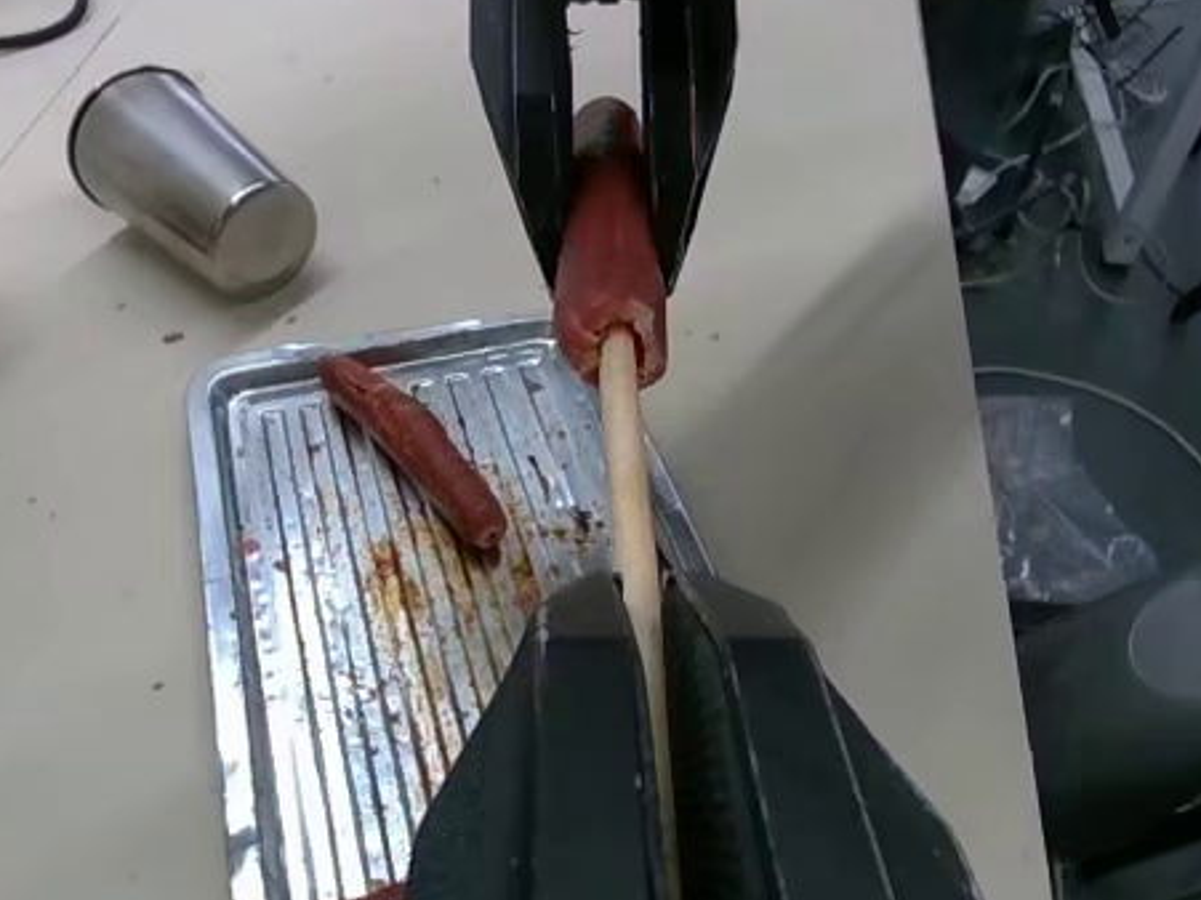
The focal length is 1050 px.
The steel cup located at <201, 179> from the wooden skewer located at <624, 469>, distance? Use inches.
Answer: ~12.0 in.
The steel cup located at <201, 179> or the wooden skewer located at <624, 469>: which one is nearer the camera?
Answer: The wooden skewer.
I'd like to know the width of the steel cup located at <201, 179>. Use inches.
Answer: ~2.0 in.
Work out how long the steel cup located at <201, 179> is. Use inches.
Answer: ~3.8 in.
